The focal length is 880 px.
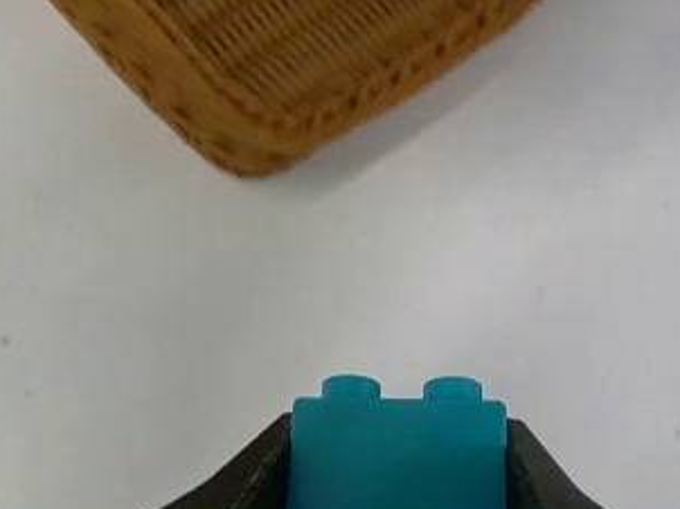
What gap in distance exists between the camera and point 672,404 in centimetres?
43.8

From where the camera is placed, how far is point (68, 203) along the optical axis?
388 millimetres

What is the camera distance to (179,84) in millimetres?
355

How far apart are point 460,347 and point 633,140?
166 mm

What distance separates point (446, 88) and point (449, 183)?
53 millimetres

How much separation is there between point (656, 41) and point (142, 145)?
302mm

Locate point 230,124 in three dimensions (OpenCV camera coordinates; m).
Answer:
(-0.042, -0.050, 0.356)

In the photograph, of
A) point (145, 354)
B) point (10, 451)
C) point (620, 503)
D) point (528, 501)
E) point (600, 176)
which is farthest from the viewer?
point (600, 176)

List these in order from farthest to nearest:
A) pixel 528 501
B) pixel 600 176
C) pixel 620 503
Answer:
1. pixel 600 176
2. pixel 620 503
3. pixel 528 501

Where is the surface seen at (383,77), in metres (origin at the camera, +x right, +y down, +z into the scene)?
(0.019, -0.074, 0.378)

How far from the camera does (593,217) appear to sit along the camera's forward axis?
0.461m

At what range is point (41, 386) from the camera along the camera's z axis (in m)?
0.362

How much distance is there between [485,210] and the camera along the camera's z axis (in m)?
0.443

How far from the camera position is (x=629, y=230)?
1.524 ft

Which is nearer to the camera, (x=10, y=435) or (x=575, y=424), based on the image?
(x=10, y=435)

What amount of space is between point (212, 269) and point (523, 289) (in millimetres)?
153

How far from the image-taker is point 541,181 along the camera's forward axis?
0.459 metres

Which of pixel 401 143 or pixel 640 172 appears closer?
pixel 401 143

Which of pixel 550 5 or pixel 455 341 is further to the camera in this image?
pixel 550 5

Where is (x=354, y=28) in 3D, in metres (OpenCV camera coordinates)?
(0.008, -0.110, 0.445)

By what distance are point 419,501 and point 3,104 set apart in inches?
12.81

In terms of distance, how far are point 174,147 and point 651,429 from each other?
0.269 metres

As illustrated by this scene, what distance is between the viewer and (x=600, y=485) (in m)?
0.412
